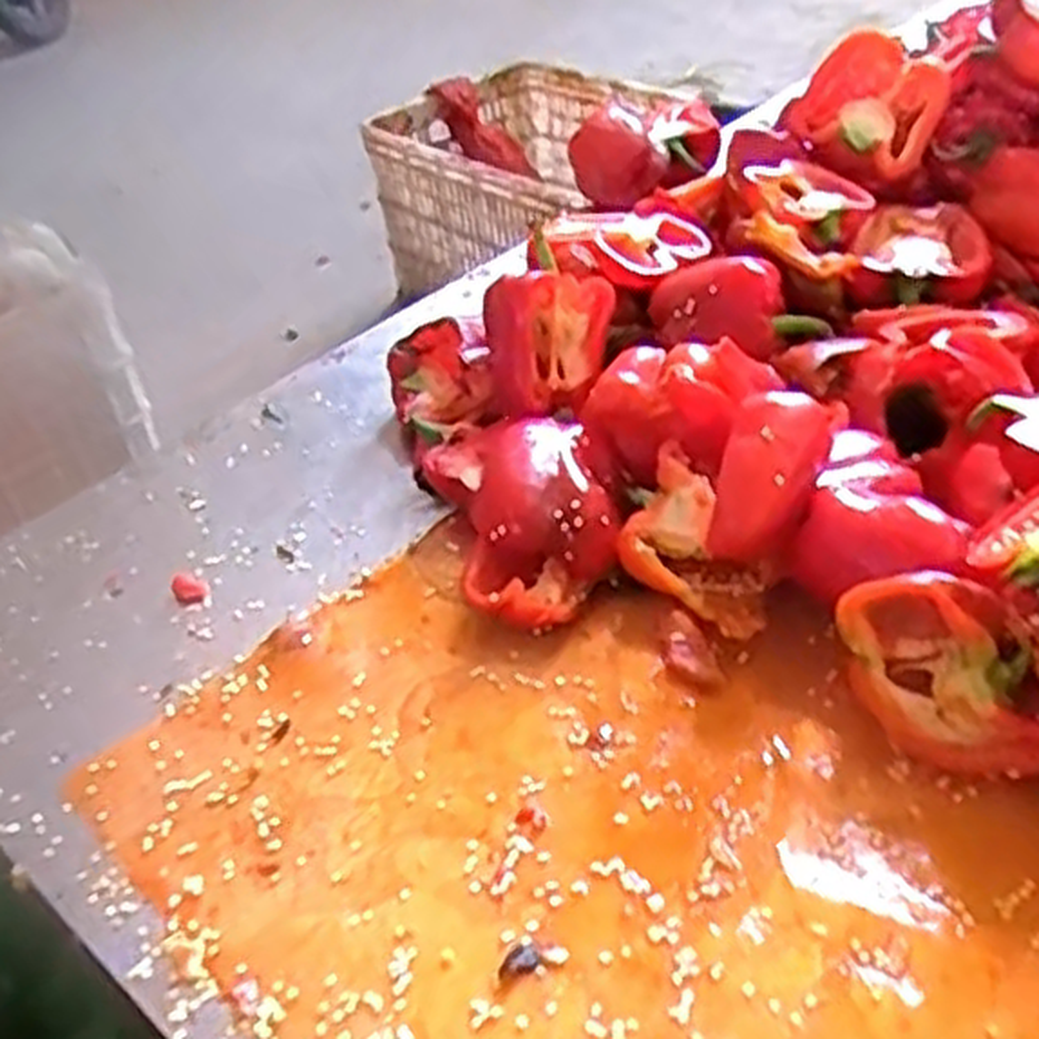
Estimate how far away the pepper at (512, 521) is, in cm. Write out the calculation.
Opposite edges: (499, 421), (570, 620)
True size ≈ 12.1 cm
Size in pixels = √((570 − 499)² + (620 − 421)²) = 211 px
Focal length ≈ 1100 px
Distance = focal length × true size ÷ size in pixels = 1100 × 12.1 ÷ 211 = 63.1 cm
